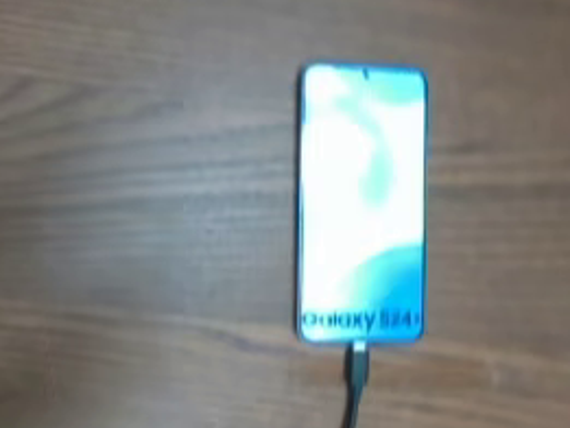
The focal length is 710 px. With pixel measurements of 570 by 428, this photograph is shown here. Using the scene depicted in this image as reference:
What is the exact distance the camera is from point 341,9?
16.76 inches

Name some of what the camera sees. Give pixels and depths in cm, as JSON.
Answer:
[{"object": "charger", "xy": [359, 372], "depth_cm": 41.3}]

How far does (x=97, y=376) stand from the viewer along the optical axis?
1.234 feet

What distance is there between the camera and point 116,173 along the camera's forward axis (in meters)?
0.384

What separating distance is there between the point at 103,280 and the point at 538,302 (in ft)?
0.860

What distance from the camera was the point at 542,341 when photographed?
453mm

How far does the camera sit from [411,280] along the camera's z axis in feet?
1.379

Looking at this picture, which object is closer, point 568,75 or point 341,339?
point 341,339

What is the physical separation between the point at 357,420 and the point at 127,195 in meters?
0.185

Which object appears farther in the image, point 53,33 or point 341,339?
point 341,339

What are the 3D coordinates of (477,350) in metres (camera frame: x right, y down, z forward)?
(0.112, 0.082, 0.440)

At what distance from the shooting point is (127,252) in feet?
1.259

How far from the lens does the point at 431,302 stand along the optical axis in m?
0.433

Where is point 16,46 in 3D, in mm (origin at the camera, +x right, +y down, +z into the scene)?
(-146, -91, 372)

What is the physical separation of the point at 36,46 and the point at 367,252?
0.713ft

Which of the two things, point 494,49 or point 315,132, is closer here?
point 315,132

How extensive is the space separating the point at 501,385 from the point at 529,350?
0.091 feet

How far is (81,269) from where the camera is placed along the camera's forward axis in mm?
376
